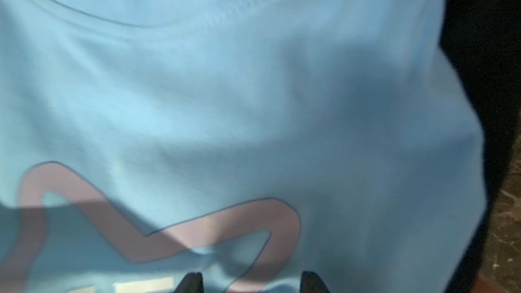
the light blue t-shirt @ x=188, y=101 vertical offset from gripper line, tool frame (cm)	up by 5.5
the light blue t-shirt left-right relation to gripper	left
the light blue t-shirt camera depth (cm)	10.9
